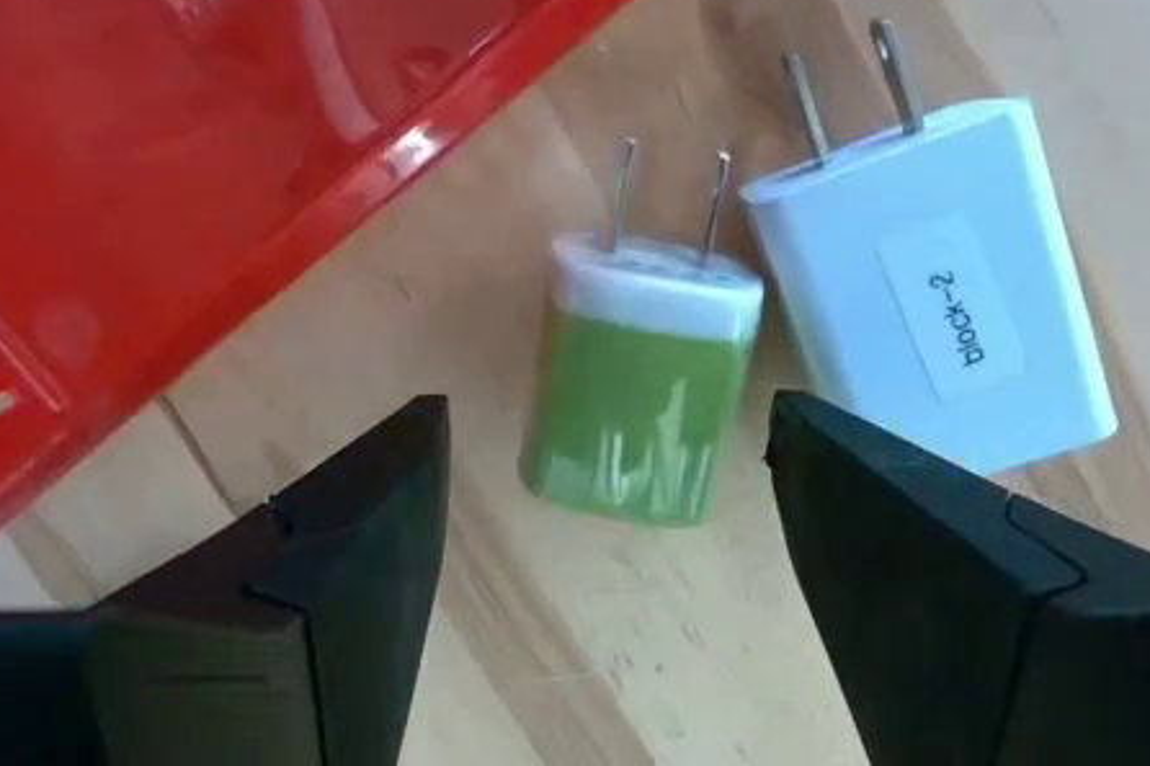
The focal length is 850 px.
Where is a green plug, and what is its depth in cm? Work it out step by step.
Location: (635, 385)
Edges: (551, 317), (752, 350)
Apparent span = √((752 - 551)² + (350 - 317)²) = 204 px
Actual span ≈ 3.0 cm
Depth = focal length × actual span / apparent span = 850 × 3.0 / 204 = 12.5 cm
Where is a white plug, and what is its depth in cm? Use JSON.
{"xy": [939, 290], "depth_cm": 11.4}
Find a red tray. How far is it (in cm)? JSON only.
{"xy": [114, 174], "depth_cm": 14.4}
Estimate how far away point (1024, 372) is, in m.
0.115
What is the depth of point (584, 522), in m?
0.151
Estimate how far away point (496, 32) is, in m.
0.132
